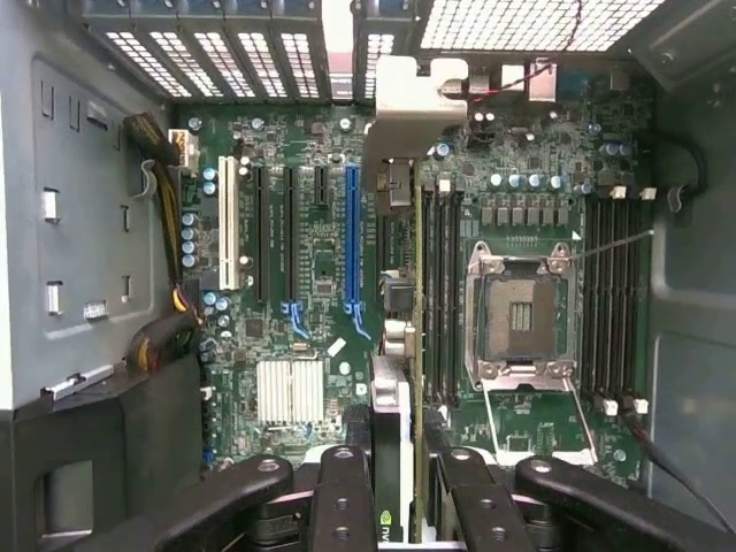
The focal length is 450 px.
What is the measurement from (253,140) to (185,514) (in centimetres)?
26.3

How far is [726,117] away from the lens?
251 mm

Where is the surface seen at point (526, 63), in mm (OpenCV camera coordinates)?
(98, -135, 277)

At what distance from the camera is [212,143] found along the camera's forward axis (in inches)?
11.87

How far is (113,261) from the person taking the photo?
23.4 centimetres

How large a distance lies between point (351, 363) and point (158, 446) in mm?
128

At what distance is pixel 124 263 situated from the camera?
0.807 feet

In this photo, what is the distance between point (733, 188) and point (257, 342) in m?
0.298

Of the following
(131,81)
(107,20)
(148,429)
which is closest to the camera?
(107,20)

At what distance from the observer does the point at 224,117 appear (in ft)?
0.988

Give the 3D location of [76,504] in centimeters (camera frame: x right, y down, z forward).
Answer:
(-11.7, 9.0, 18.1)

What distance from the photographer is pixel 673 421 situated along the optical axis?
29.3 cm

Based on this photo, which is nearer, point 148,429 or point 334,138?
point 148,429

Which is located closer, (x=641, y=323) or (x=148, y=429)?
(x=148, y=429)

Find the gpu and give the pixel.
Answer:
(405, 115)

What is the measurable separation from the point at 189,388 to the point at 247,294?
0.070 meters

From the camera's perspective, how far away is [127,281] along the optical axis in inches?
9.75

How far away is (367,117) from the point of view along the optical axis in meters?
0.304
